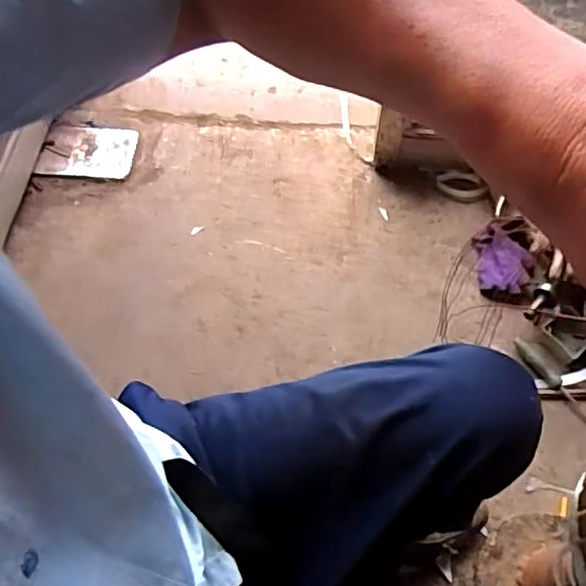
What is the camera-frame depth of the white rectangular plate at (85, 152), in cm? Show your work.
Edge pixels: (42, 149), (135, 155)
Real span parallel to the image plane ~ 19.1 cm
Span in pixels = sqrt((135 - 42)**2 + (155 - 149)**2) = 93 px
Focal length ~ 630 px
Depth = focal length * real span / span in pixels = 630 * 19.1 / 93 = 129.4 cm
